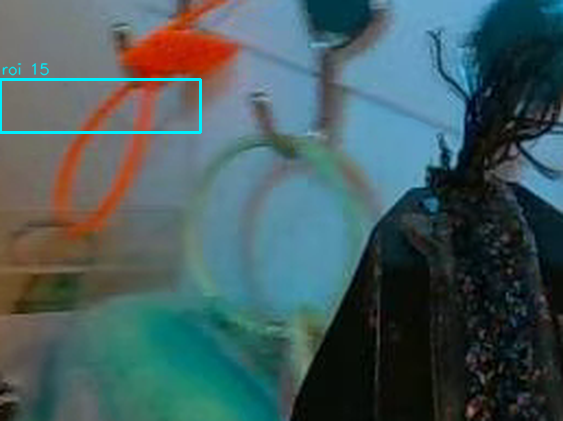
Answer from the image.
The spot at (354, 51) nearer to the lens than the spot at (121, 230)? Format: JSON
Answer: {"result": true}
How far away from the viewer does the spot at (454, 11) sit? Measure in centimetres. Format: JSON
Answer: {"result_cm": 15.3}
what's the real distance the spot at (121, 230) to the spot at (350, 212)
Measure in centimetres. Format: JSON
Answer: {"result_cm": 6.7}
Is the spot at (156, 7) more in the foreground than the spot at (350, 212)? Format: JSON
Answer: {"result": false}
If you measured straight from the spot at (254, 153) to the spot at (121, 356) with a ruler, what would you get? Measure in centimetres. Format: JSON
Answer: {"result_cm": 4.8}
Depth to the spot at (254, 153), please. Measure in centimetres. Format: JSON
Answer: {"result_cm": 18.8}
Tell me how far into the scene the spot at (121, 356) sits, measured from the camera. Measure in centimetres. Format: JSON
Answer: {"result_cm": 18.4}
